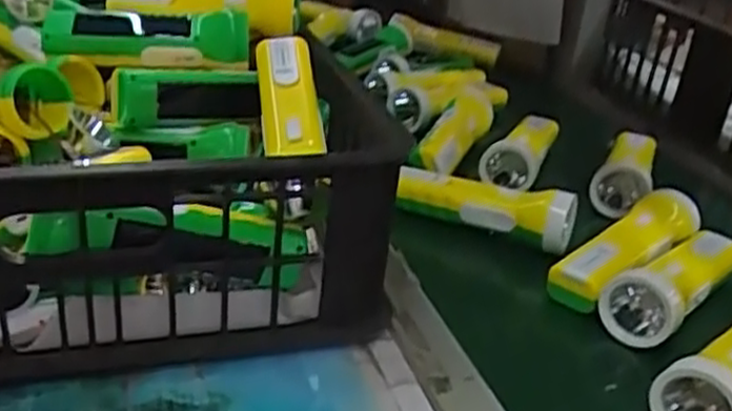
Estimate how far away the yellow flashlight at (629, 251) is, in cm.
63.5
